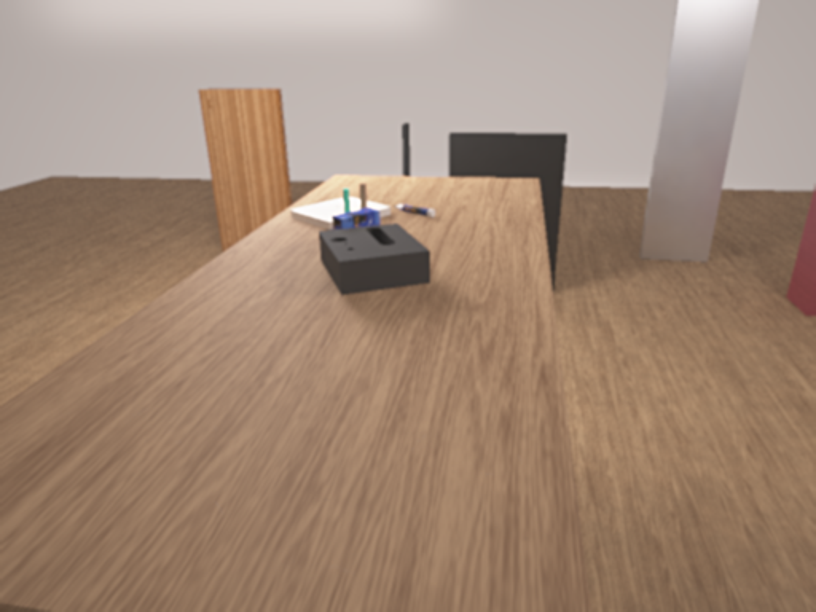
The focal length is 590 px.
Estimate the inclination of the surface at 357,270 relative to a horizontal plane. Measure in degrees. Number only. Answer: 90
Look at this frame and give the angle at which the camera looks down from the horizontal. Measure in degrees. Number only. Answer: 24
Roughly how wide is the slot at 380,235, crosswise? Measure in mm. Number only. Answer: 26
